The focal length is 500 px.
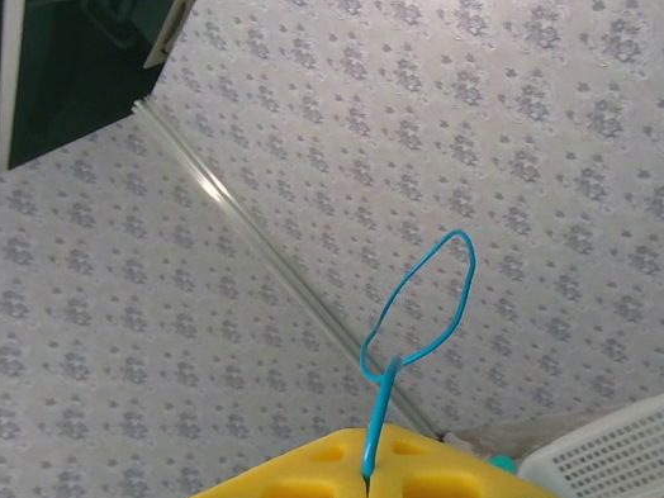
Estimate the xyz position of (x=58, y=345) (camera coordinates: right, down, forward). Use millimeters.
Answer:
(-421, 150, 782)

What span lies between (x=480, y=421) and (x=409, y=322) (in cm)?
27.1

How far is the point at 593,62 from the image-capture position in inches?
21.50

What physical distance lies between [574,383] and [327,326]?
19.40 inches

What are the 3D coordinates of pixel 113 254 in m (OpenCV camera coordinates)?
(-0.379, 0.010, 0.882)

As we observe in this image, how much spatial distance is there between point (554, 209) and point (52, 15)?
11.746ft

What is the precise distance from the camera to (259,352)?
3.151 ft

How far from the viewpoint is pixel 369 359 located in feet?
3.586

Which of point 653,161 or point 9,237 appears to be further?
point 9,237

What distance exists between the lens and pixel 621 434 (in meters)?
0.605

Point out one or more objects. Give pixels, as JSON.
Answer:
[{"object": "blue cable", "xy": [382, 409]}]

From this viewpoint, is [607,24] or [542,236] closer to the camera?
[607,24]

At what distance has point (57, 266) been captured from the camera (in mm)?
825

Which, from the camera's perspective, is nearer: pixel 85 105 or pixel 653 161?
pixel 653 161

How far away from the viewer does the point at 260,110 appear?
86.9cm

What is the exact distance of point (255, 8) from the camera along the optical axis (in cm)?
75.9

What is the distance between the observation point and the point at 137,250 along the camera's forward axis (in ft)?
2.975

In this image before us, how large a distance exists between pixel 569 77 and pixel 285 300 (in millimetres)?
676
